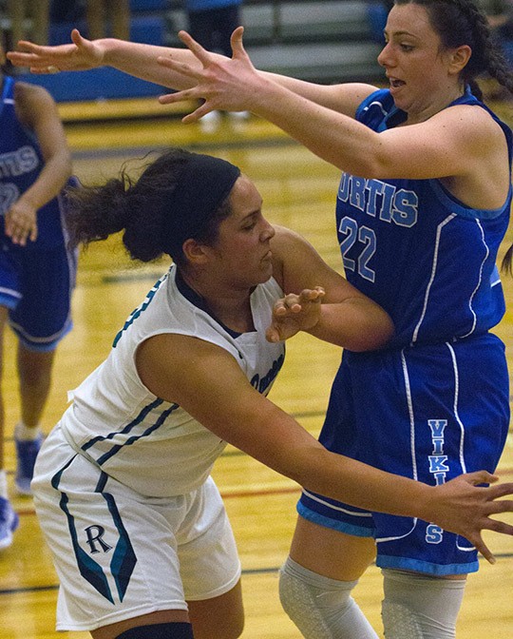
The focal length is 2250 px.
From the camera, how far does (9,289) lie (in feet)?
25.7

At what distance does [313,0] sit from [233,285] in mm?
19510

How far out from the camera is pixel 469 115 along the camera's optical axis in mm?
4492

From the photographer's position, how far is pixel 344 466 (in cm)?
432

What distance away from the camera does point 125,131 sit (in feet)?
69.6

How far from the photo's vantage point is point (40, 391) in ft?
28.3

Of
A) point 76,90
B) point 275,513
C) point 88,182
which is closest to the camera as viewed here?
point 88,182

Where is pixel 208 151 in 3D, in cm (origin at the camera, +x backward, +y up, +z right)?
(-1869, 139, -40)

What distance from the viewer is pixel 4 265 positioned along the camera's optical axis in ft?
26.1

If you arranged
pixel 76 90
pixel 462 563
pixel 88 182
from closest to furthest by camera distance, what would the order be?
pixel 462 563, pixel 88 182, pixel 76 90

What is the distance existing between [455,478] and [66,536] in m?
1.10

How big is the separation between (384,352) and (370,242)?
239 mm

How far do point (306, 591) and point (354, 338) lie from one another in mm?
859

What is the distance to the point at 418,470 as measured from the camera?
4645 millimetres

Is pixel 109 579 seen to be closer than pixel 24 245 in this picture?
Yes

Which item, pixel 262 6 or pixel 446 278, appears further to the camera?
pixel 262 6

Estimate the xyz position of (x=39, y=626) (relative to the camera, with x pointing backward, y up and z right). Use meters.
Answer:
(-6.74, -0.92, -0.65)

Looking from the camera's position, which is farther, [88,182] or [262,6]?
[262,6]

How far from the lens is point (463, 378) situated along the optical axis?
15.4 feet

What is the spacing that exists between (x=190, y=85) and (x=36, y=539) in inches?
104

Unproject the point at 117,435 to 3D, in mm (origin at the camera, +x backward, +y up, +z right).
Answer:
(-4859, -251, -301)

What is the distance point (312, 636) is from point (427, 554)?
3.04ft

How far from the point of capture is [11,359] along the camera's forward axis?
11789 millimetres
